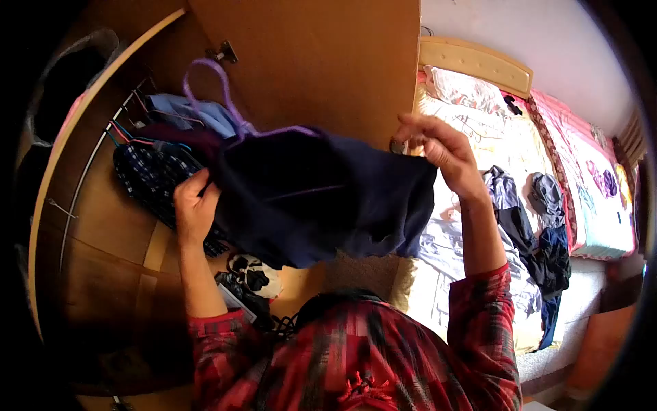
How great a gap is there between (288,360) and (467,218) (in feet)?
1.044

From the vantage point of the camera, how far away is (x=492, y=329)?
19.1 cm

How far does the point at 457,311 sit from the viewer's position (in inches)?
11.20

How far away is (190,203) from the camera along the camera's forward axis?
216 mm

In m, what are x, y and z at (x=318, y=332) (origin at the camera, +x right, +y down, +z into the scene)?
(-0.024, 0.199, 0.293)

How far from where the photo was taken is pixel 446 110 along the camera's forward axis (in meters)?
1.239

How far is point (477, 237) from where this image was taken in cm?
24.2

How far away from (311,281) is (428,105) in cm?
146.0

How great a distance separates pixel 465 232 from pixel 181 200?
1.296 ft

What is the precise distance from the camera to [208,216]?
23.6 centimetres

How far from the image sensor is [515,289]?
66.8 centimetres

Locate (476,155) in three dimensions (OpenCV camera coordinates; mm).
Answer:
(911, -338, 1076)

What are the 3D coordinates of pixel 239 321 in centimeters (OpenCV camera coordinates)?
(-17.5, 21.0, 32.0)

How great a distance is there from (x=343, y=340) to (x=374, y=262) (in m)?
1.101

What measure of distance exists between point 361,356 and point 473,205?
24.9 centimetres

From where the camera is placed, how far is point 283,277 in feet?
4.152

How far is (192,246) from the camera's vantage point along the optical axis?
0.227m
